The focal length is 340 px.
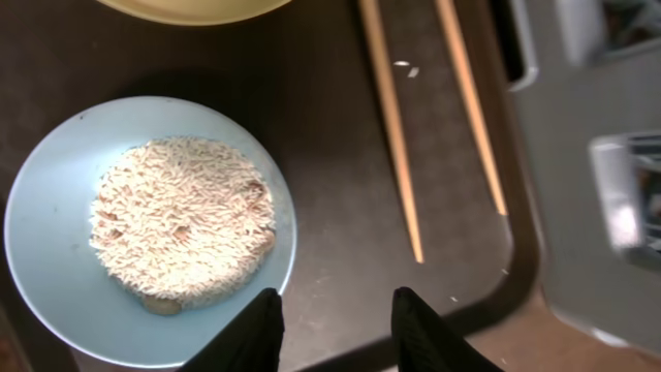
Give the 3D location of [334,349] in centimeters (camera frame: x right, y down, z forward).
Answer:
(0.0, 10.2, 20.8)

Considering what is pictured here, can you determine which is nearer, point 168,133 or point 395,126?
point 168,133

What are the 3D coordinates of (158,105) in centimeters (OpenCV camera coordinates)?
(-7.8, -3.6, 14.8)

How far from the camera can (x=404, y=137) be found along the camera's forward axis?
0.662 ft

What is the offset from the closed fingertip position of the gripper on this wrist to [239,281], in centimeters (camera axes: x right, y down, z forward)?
(-5.1, 1.9, 9.0)

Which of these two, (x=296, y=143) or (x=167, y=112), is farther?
(x=296, y=143)

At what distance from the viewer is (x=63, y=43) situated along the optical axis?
0.175m

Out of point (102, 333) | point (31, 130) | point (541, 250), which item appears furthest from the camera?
point (541, 250)

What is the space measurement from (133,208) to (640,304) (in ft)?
0.850

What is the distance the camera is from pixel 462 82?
20.2cm

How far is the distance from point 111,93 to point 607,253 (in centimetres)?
27.5

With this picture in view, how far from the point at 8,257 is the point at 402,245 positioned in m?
0.189

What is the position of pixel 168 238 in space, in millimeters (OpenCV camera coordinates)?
(-87, 27, 176)

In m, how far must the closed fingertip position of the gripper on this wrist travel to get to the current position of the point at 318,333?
0.125

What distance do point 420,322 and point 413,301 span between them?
12 millimetres

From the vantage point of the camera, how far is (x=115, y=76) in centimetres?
17.9

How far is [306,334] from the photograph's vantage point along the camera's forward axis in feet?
0.673

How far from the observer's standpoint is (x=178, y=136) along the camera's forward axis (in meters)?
0.180

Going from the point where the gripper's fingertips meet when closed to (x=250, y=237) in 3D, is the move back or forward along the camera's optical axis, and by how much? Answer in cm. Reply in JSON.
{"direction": "forward", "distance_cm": 8.8}

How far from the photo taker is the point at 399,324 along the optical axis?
8.6 cm

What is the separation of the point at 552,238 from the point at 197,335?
0.209 m

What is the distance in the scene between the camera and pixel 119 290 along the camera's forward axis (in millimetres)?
175

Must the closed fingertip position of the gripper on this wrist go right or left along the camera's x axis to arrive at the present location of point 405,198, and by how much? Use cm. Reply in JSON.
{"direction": "right", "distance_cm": 4.4}

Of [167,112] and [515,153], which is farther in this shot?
[515,153]

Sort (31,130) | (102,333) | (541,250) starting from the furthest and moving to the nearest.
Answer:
(541,250)
(31,130)
(102,333)

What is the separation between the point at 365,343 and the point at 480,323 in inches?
2.92

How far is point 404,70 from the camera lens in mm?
199
